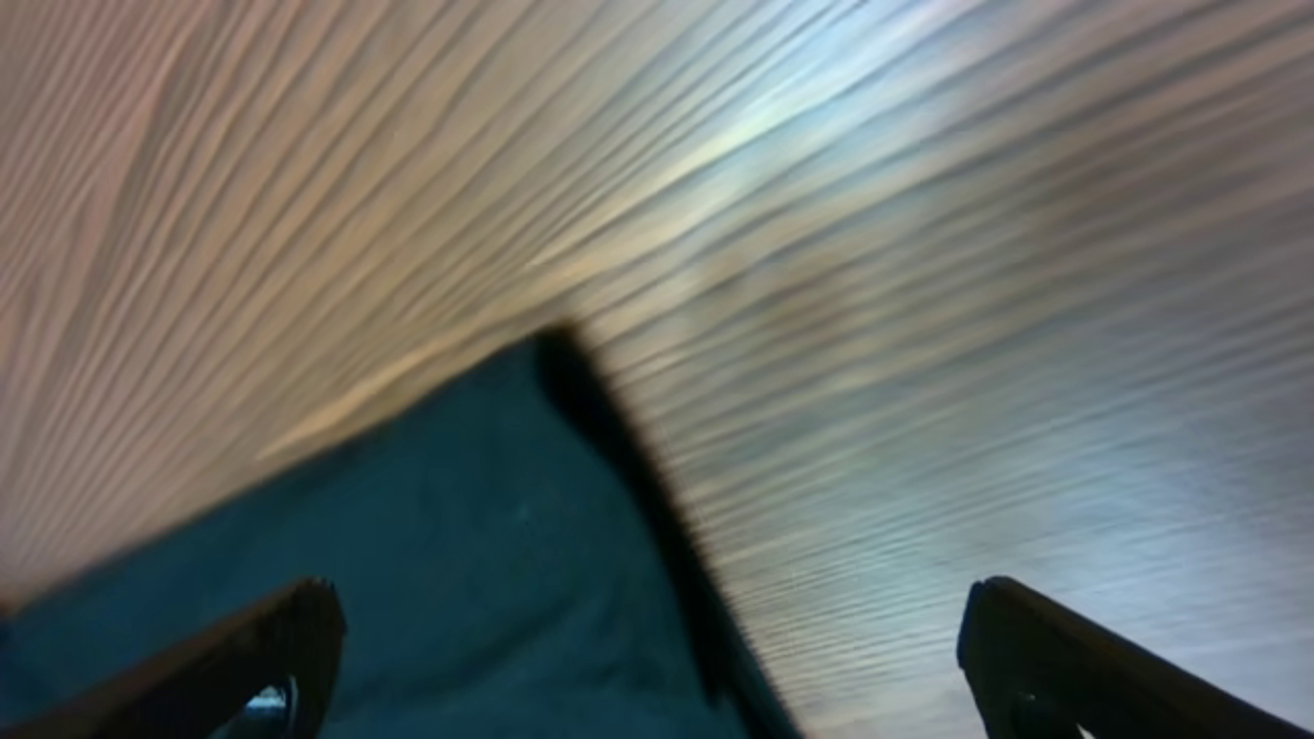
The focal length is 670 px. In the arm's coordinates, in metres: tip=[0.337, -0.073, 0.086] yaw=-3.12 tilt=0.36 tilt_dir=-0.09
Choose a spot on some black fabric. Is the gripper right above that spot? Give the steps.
Black fabric: pixel (473, 524)
Spot straight below the gripper: (776, 373)
Gap right in the picture ≈ -0.105 m
Gap up in the picture ≈ -0.077 m
Picture right, in the arm's axes = (cos(yaw), sin(yaw)) = (cos(-3.12), sin(-3.12)) = (-1.000, -0.022)
Picture up, in the arm's axes = (-sin(yaw), cos(yaw)) = (0.022, -1.000)
Move = gap right · picture right + gap up · picture up = -0.105 · (-1.000, -0.022) + (-0.077) · (0.022, -1.000) = (0.103, 0.079) m
Goal = tip + move = (0.337, -0.073) + (0.103, 0.079) = (0.440, 0.006) m
Distance to move = √(0.103² + 0.079²) = 0.130 m
Lined up (within 0.02 m)? 0.130 ≥ 0.02, so no
